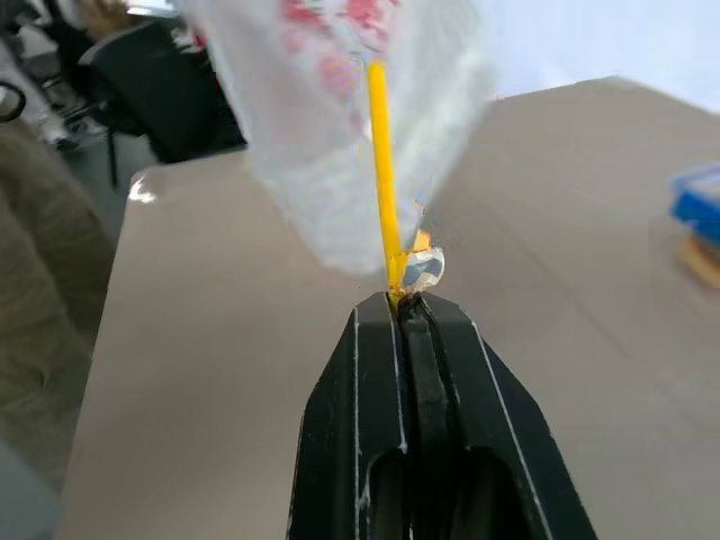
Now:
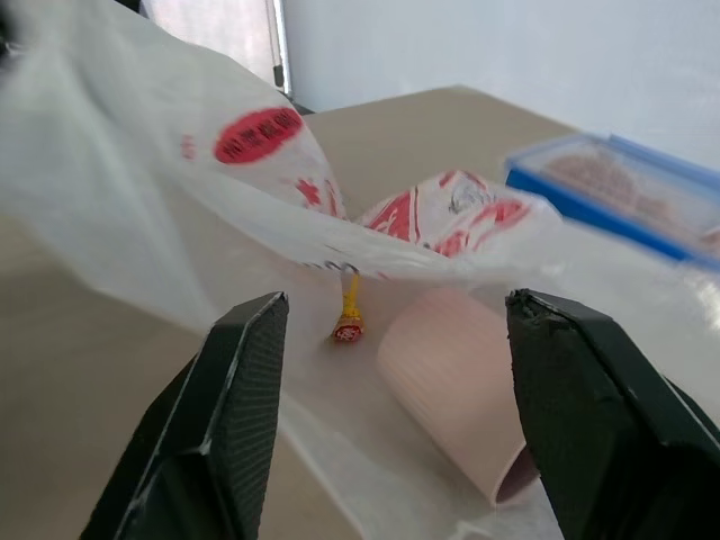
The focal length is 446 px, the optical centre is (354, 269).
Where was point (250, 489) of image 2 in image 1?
on the gripper
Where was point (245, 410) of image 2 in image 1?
on the gripper
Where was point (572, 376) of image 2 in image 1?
on the gripper
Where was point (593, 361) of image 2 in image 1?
on the gripper
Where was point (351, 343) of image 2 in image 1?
hidden
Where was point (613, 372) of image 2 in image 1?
on the gripper
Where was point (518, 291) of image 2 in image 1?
on the gripper
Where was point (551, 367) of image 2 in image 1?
on the gripper
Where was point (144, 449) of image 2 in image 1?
on the gripper
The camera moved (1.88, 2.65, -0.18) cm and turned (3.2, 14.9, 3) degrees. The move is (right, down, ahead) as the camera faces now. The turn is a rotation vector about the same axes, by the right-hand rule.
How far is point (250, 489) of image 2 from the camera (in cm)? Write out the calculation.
Match in image 1: it moves with the camera, so can't triangulate
Depth ≈ 6.8 cm
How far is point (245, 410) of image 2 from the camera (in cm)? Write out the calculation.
Match in image 1: it moves with the camera, so can't triangulate
Depth ≈ 6.8 cm
